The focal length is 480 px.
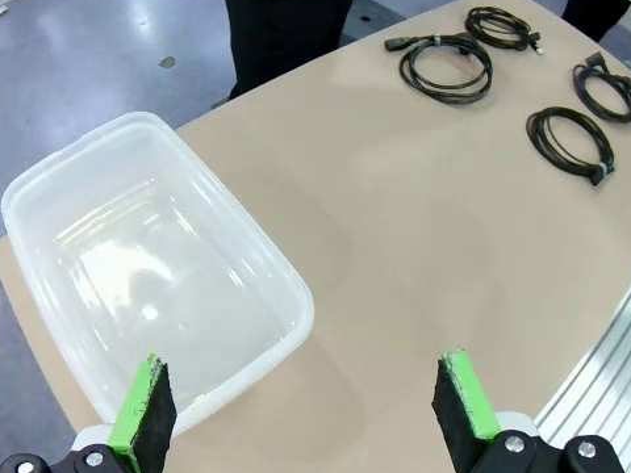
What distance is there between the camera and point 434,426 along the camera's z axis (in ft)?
1.524

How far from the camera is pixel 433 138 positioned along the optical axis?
0.678 m

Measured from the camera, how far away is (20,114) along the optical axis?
6.155 ft

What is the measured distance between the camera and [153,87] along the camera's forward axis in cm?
199.0

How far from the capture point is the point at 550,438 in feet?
1.963

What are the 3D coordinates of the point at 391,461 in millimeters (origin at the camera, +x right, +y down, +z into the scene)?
(78, 228, 444)

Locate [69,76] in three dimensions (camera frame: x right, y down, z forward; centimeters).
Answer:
(-119.4, -78.5, 202.0)

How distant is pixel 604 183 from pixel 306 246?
0.493m

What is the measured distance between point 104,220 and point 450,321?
43.6cm

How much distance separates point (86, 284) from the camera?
51.4 cm

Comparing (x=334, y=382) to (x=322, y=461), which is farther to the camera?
(x=334, y=382)

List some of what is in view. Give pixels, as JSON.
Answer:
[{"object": "clear plastic tub", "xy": [133, 275]}]

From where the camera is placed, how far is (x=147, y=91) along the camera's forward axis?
77.77 inches

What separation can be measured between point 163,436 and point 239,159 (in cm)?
53.3

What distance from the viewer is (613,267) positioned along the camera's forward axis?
58.5 centimetres

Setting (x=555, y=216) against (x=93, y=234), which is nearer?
(x=93, y=234)

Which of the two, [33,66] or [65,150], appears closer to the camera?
[65,150]

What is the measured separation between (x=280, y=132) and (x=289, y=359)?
32.7 cm
